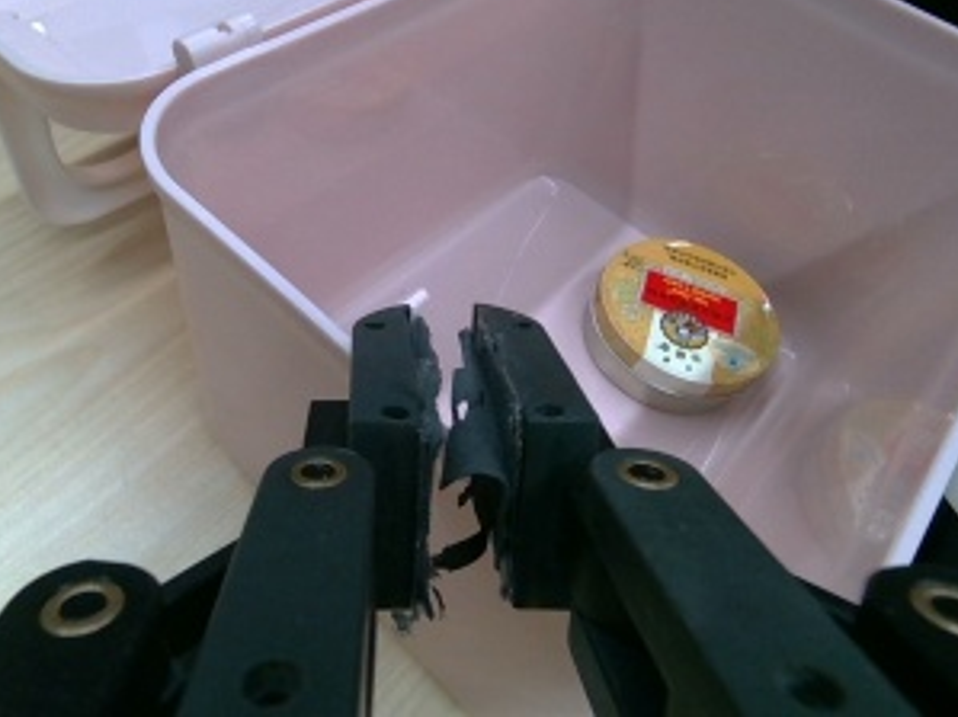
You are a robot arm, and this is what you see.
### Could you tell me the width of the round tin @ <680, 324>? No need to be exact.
It measures about 7 cm.

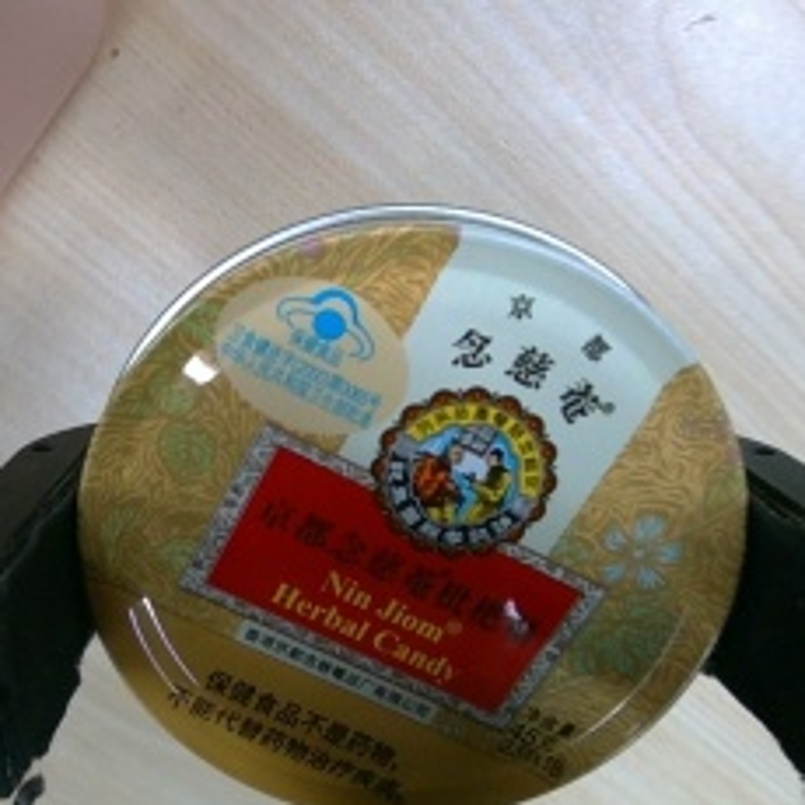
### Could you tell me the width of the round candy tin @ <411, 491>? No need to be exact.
It measures about 6 cm.

